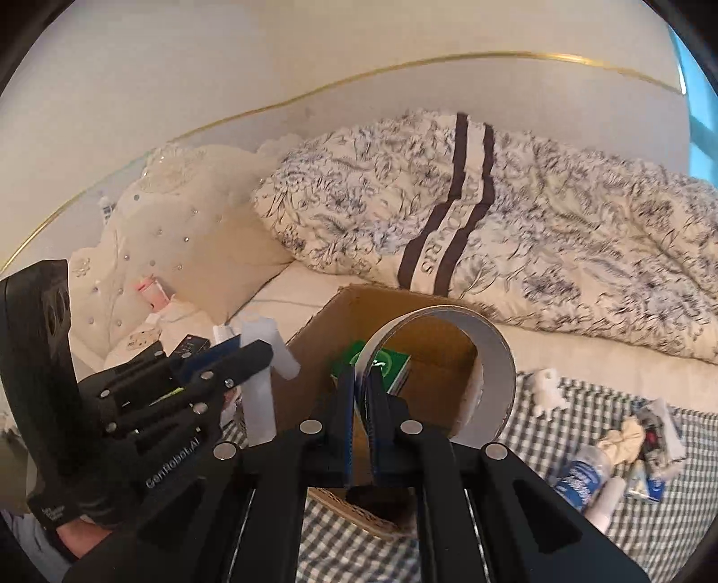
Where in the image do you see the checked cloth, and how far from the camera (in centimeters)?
[561,440], 27.4 centimeters

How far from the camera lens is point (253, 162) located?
1175 mm

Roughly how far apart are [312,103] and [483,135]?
3.442ft

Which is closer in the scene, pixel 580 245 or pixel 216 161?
pixel 580 245

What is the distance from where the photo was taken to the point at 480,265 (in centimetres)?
51.6

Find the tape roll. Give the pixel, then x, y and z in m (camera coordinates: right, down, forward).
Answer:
(494,359), at (0.083, 0.036, 0.152)

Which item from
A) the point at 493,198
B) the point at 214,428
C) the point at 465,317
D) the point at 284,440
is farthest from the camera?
the point at 493,198

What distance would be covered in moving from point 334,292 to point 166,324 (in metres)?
0.592

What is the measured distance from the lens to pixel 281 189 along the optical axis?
2.542 feet

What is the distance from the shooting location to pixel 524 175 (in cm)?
65.3

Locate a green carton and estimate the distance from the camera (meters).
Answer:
(391,363), 0.374 meters

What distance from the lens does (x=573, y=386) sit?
322 millimetres

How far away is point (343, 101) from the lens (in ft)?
3.777

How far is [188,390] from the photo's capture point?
0.112 m

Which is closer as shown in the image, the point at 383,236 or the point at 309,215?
the point at 383,236

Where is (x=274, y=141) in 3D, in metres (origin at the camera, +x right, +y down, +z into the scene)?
(-0.467, -0.888, 1.300)

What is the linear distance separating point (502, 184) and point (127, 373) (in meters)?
0.865

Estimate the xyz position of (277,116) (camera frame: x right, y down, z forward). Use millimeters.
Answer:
(-466, -1060, 1285)

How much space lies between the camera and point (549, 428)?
0.973 feet

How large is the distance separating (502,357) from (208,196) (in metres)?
1.252
